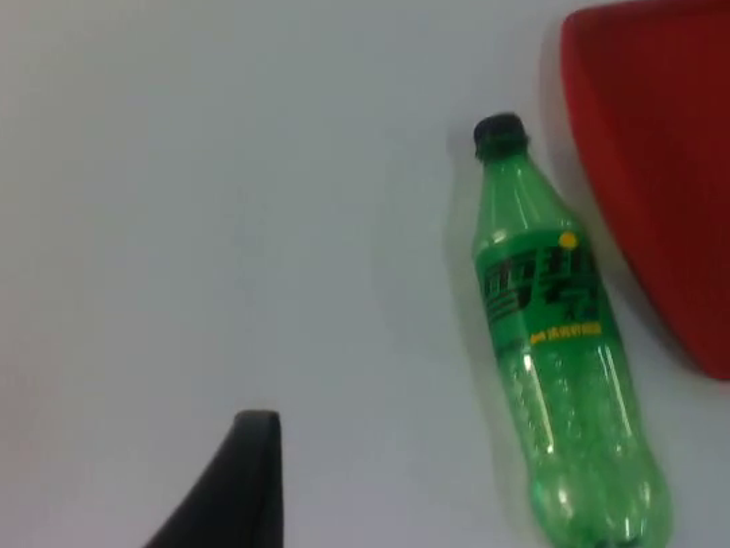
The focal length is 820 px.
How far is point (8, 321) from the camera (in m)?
0.46
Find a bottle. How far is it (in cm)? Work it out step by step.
Location: (600, 494)
Endpoints: (496, 357), (613, 321)
Size in pixels = √((613 − 496)² + (357 − 321)²) = 122 px
Physical size ≈ 6.1 cm
Distance from the camera = focal length × physical size ÷ size in pixels = 820 × 6.1 ÷ 122 = 41.0 cm
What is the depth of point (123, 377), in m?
0.45
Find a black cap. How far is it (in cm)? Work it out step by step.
Location: (497, 136)
Endpoints: (476, 143), (523, 128)
Size in pixels = √((523 − 476)² + (143 − 128)²) = 49 px
Physical size ≈ 2.8 cm
Distance from the camera = focal length × physical size ÷ size in pixels = 820 × 2.8 ÷ 49 = 46.9 cm
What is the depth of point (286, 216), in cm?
49.7
